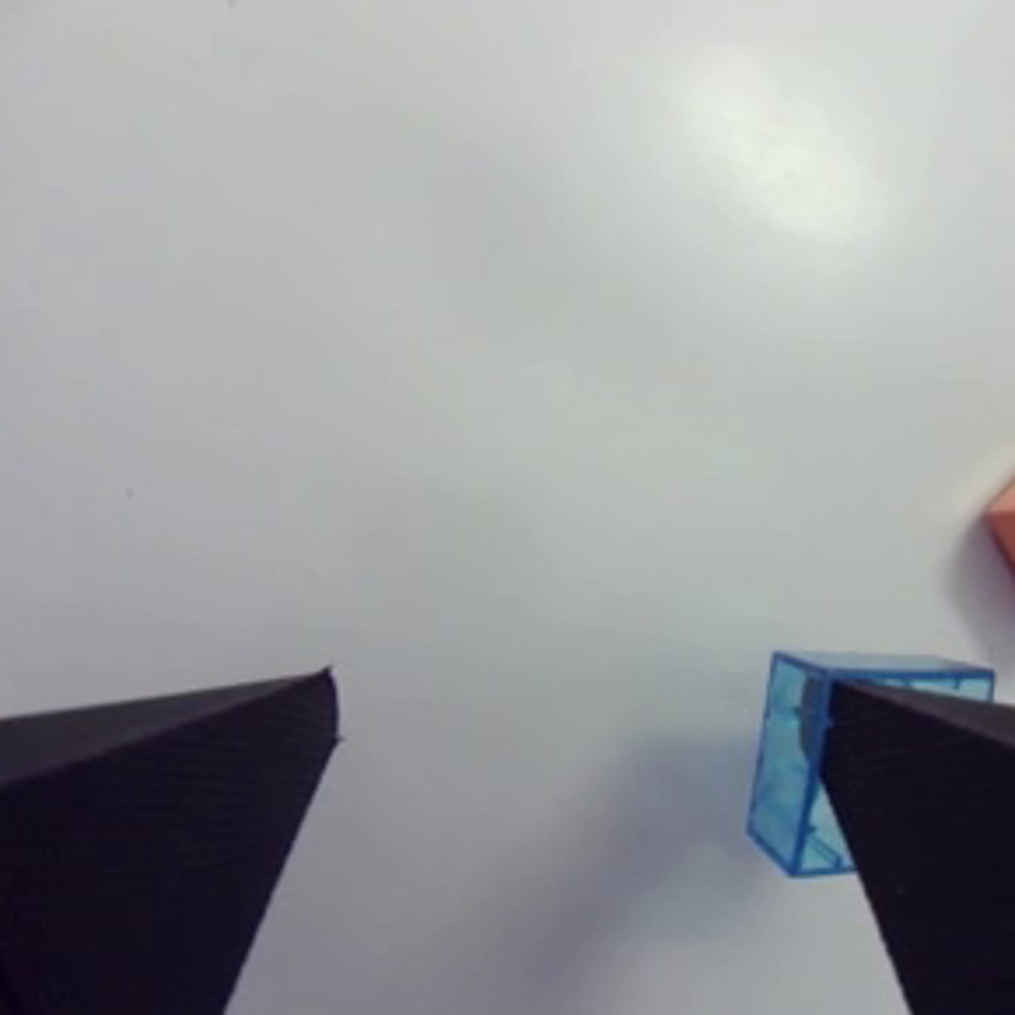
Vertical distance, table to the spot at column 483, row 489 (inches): 0.0
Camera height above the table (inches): 5.8
